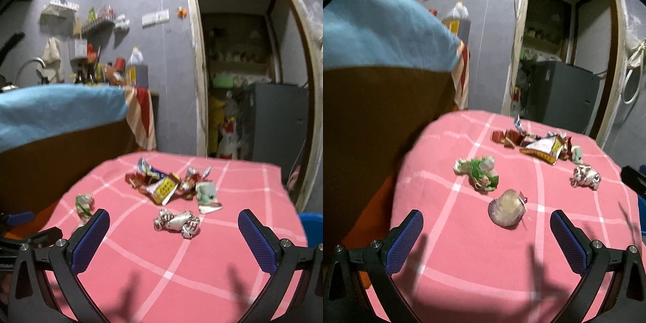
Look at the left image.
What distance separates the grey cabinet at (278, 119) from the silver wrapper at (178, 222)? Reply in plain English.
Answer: approx 44.7 in
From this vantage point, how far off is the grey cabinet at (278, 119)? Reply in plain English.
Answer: I'd estimate 33.5 in.
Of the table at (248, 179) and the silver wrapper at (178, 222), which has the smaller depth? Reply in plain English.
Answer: The silver wrapper is closer to the camera.
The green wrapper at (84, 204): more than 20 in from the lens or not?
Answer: No
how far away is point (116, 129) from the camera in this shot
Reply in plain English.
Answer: Estimated at 20.0 in.
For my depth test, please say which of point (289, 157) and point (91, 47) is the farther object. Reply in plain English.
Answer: Farther: point (289, 157)
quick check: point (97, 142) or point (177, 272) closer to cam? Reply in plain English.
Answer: That's point (177, 272).
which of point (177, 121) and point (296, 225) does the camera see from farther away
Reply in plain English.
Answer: Point (177, 121) is the farther one.
